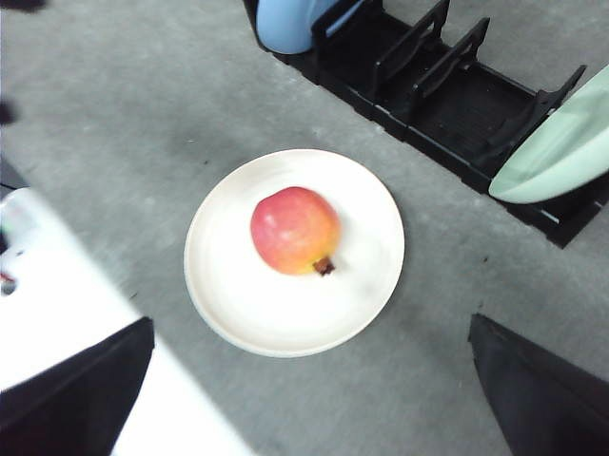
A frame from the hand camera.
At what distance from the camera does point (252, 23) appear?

approx. 49.0 cm

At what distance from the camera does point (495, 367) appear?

approx. 10.0 cm

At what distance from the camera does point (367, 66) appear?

approx. 47.3 cm

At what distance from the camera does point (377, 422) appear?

approx. 34.4 cm

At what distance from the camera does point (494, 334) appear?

approx. 10.6 cm

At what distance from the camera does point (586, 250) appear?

approx. 37.5 cm

